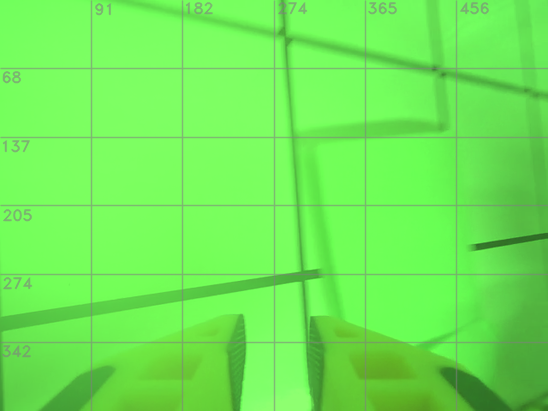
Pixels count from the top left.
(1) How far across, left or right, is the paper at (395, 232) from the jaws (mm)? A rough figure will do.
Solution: Right 58 millimeters.
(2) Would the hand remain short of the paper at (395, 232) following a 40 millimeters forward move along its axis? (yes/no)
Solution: Yes.
